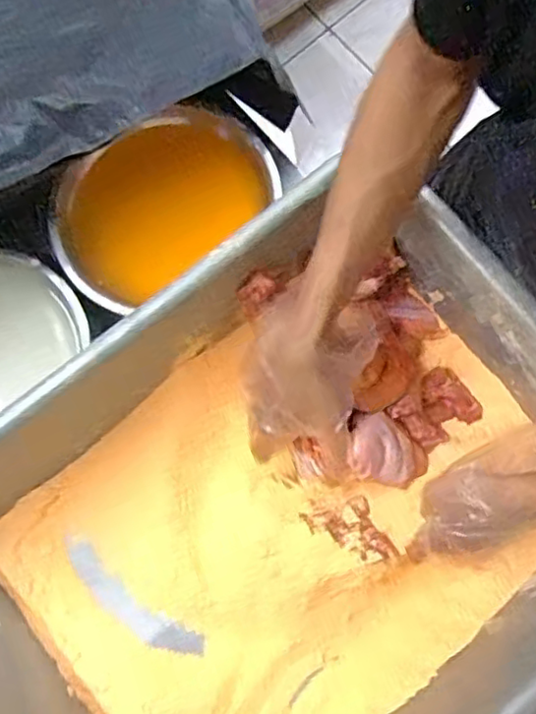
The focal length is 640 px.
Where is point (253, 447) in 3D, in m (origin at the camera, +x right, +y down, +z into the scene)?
(-0.011, 0.090, 0.625)

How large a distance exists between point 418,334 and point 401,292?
0.155 feet

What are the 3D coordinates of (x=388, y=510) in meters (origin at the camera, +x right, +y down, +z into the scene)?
(0.118, 0.148, 0.601)

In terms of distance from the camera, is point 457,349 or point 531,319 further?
point 457,349

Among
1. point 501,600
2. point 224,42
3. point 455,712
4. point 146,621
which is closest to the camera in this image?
point 455,712

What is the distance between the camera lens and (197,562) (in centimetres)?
64.8

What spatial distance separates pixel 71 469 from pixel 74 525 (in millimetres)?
57

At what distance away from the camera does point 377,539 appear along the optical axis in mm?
587

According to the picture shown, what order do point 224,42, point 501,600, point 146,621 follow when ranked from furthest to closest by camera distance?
point 224,42 → point 146,621 → point 501,600

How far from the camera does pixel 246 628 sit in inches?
24.91

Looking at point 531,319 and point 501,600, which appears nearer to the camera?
point 531,319

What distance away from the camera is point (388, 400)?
581 mm

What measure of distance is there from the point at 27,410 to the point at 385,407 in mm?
308

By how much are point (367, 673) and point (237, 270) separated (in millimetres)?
408

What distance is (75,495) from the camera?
675 millimetres

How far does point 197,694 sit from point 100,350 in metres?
0.351

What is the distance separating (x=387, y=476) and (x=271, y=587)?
155mm

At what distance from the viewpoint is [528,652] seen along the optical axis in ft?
1.666

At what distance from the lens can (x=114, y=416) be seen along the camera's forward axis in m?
0.668

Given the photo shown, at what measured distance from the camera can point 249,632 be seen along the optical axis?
63.3cm

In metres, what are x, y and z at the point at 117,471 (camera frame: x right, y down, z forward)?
(-0.151, 0.120, 0.676)

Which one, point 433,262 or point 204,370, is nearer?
point 433,262

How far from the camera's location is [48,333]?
81.9 cm
